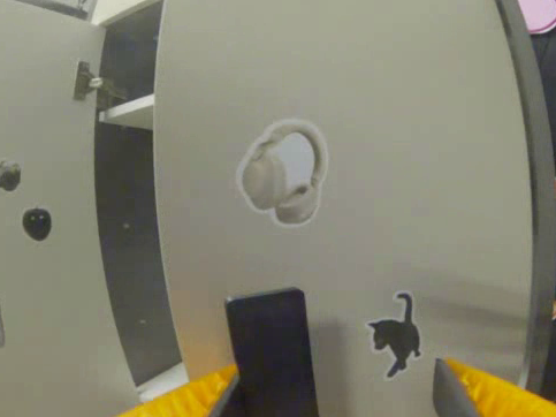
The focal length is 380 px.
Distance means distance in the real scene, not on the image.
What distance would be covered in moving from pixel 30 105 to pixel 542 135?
1.721ft

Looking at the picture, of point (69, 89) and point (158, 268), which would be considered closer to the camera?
point (69, 89)

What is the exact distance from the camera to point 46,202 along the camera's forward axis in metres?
0.39

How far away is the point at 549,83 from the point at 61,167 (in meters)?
0.75

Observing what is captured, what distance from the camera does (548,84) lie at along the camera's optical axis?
47.1cm

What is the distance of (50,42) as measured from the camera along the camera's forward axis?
1.200ft

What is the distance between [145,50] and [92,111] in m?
0.17

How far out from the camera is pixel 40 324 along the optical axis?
357mm

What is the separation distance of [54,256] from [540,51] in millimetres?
817

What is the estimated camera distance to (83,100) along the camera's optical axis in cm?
43.6

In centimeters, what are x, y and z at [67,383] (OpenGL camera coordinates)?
(-28.0, -24.3, -36.8)

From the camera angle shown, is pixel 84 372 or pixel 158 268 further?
pixel 158 268

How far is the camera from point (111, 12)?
43.4cm

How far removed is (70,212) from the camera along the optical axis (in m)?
0.42

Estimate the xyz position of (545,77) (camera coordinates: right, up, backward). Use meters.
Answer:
(0.441, 0.261, -0.472)

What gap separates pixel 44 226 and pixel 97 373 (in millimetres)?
231

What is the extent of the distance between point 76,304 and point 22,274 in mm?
93

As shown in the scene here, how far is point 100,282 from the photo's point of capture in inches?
18.07

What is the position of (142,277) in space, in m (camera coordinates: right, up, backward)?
(-0.216, -0.119, -0.547)

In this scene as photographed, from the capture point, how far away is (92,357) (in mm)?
419
